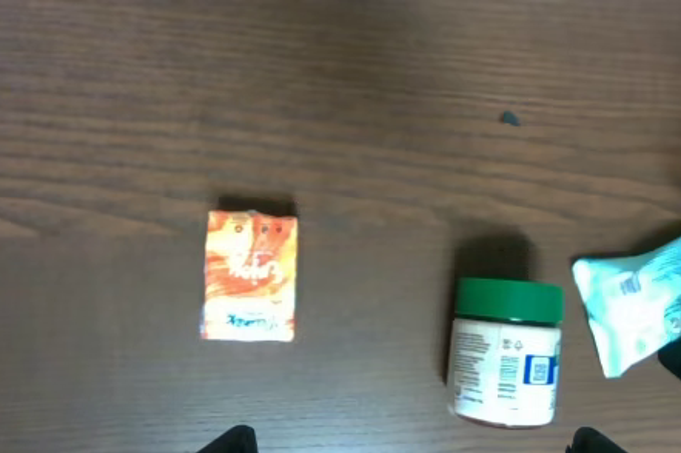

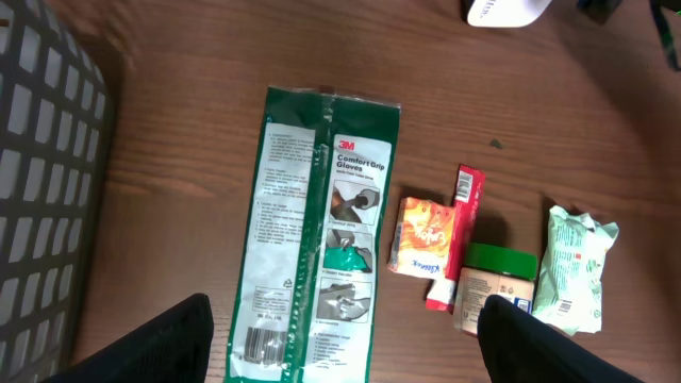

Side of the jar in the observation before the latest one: right.
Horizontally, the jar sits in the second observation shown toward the right.
